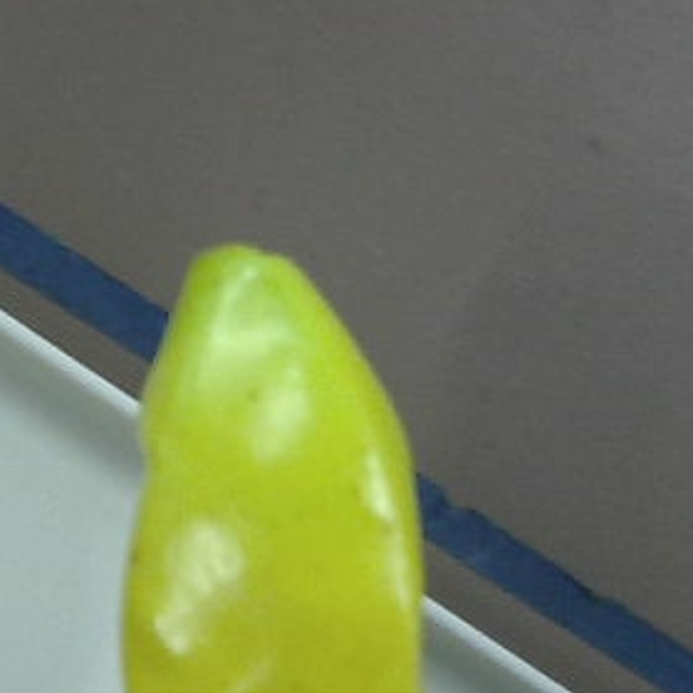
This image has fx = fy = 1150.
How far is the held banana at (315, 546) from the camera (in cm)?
13.9
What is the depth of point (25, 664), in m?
0.197
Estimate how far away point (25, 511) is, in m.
0.198
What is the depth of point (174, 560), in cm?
13.8
